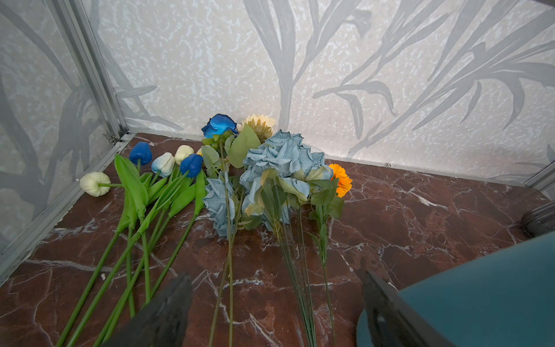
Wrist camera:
Prompt: Should I tell a person facing the camera to turn to their right from the orange marigold to find the leaf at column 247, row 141? Answer in JSON.
Response: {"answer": "yes"}

Prompt: Would moving the orange marigold leftward in the camera view bring it horizontally closer to the leaf? Answer in JSON.
Response: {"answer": "yes"}

